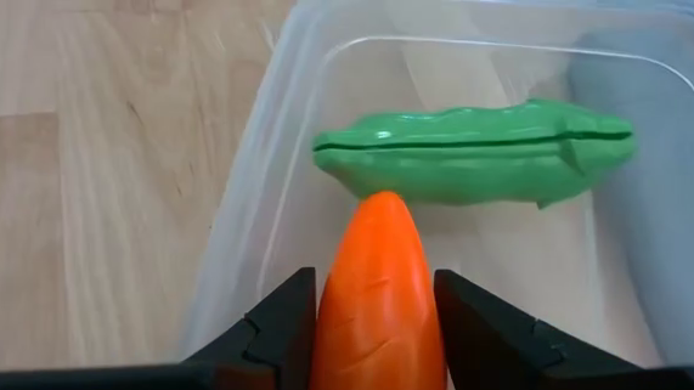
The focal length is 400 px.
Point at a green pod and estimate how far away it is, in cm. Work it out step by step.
Pixel: (529, 152)
Edges: (474, 108), (474, 203)
Size in the image = 203 − 108 = 95 px
True size ≈ 3.0 cm
Distance = focal length × true size / size in the image = 400 × 3.0 / 95 = 12.6 cm
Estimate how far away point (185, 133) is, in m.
0.134
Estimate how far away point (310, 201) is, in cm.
13.6
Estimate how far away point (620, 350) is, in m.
0.144
